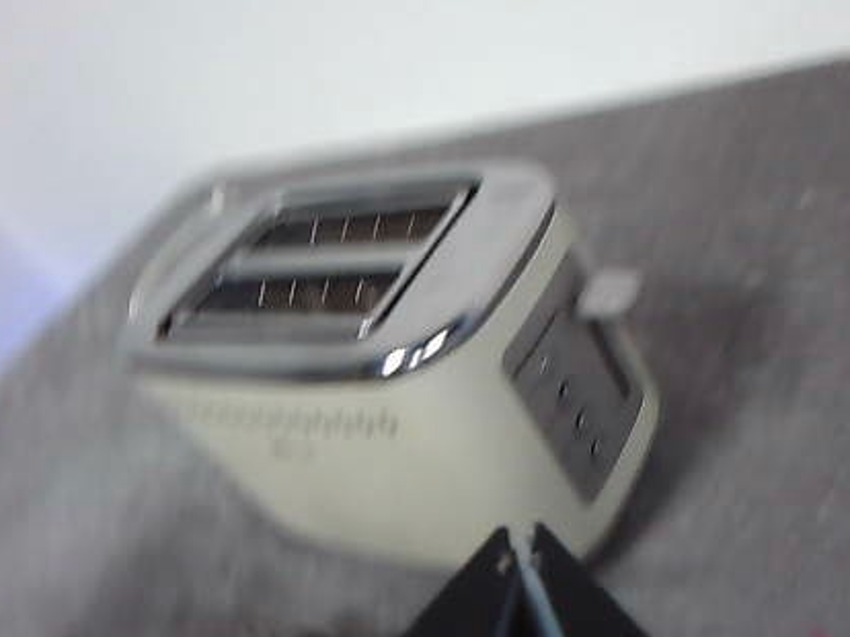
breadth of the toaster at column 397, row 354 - 264mm
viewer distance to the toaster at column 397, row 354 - 381mm
